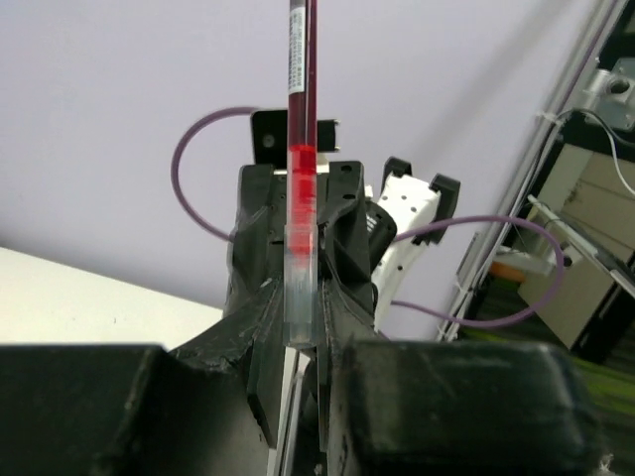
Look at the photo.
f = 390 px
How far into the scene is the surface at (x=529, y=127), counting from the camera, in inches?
27.3
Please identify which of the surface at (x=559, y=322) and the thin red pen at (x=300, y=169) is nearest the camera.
thin red pen at (x=300, y=169)
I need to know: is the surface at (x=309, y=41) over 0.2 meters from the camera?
No.
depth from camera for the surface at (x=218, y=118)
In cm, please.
71.5
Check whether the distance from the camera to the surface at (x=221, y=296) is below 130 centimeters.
Yes.
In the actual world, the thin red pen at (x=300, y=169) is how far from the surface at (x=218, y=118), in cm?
64.7
